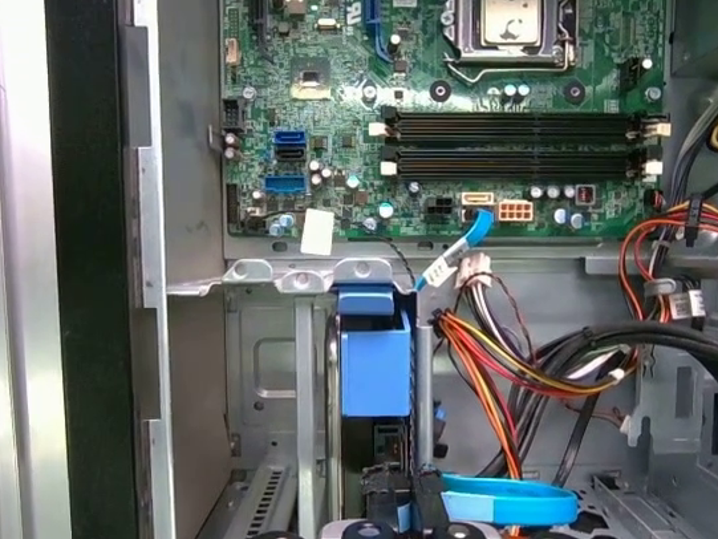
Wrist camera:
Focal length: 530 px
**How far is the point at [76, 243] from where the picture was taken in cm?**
14.4 cm

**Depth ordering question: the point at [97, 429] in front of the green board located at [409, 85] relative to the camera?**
Yep

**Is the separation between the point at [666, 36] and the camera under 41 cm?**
Yep

